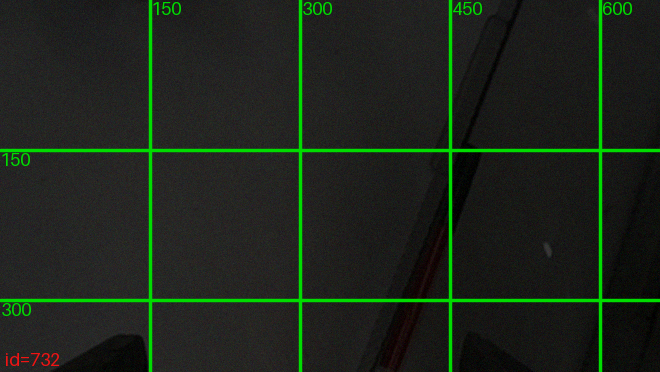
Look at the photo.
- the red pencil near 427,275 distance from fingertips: 14.7cm
